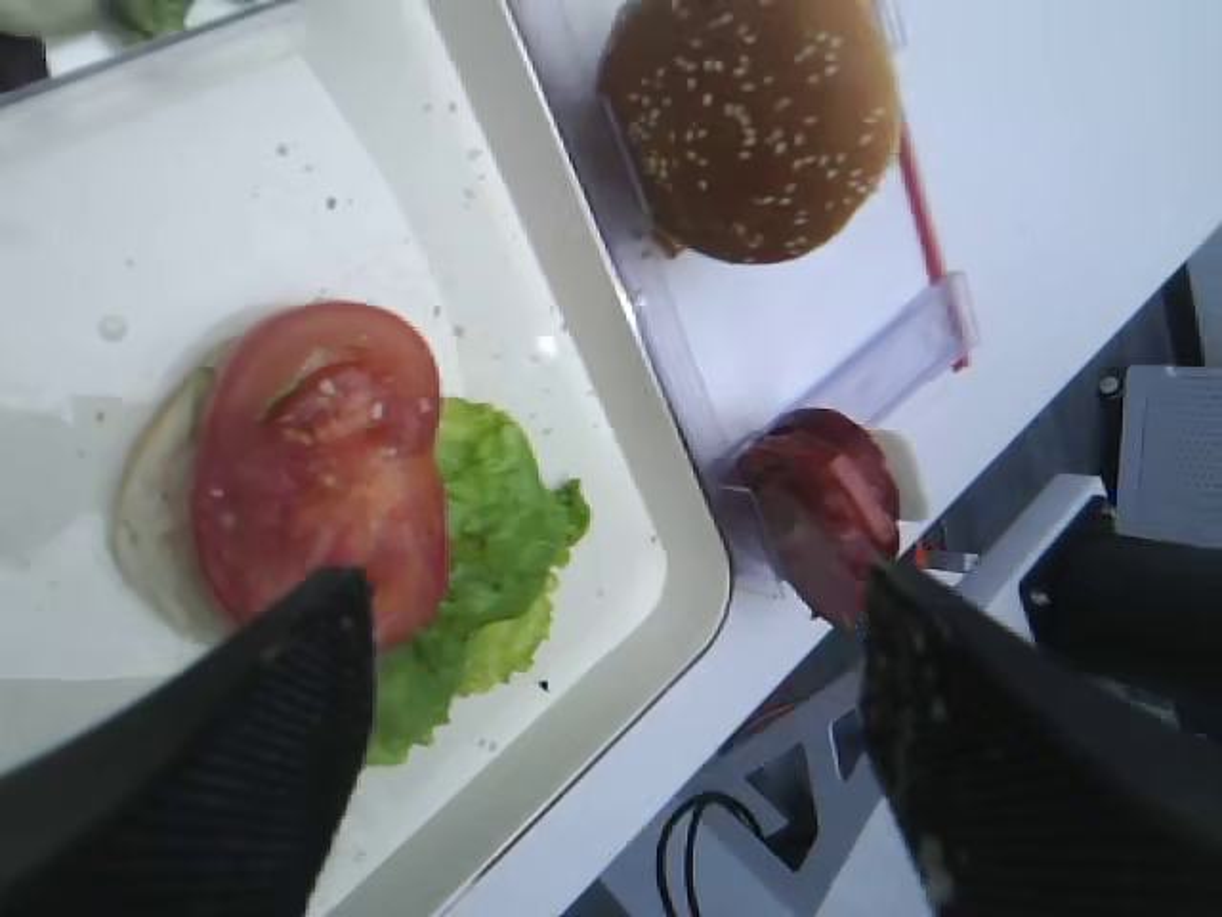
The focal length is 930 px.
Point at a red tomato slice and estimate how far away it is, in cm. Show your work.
Location: (316, 472)
Opposite edges: (196, 482), (436, 471)
Span in pixels = √((436 - 196)² + (482 - 471)²) = 240 px
True span ≈ 5.9 cm
Distance = focal length × true span / span in pixels = 930 × 5.9 / 240 = 22.9 cm
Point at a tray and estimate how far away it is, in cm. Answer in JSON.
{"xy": [294, 153], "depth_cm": 24.8}
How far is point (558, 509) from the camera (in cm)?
28.3
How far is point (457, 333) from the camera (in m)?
0.28
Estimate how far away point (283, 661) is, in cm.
9.2
